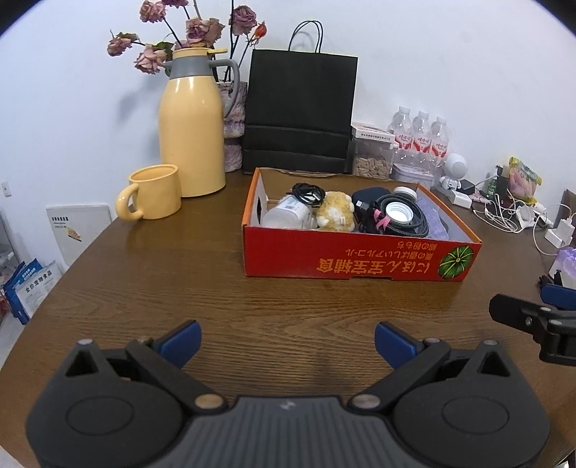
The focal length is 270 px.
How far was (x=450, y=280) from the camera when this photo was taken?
34.1 centimetres

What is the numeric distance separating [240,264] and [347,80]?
48.8 centimetres

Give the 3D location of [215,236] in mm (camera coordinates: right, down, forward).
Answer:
(-114, -36, 401)

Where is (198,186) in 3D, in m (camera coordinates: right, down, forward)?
(-0.182, -0.147, 0.504)

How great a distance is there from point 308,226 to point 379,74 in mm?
552

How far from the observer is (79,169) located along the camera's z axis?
2.418ft

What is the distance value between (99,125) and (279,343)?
3.035 feet

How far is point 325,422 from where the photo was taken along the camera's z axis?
0.052 m

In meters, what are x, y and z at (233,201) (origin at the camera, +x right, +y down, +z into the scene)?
(-0.108, -0.114, 0.507)

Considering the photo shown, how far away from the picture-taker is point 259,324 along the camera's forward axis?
268 mm

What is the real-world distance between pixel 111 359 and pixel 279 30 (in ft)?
2.571

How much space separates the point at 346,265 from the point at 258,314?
12.0 cm

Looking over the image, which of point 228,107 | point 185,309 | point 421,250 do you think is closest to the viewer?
point 185,309

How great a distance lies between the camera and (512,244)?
47.9cm

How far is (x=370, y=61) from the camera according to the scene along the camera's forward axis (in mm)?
557

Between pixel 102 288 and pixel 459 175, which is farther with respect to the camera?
pixel 459 175

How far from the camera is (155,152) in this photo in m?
0.721

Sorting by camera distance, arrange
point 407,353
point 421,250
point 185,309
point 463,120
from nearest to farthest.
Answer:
point 407,353, point 185,309, point 421,250, point 463,120

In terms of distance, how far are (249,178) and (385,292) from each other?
0.438m

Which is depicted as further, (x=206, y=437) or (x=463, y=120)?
(x=463, y=120)

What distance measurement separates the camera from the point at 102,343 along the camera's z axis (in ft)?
0.722

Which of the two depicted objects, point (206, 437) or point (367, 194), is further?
point (367, 194)

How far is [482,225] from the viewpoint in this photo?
0.543 meters
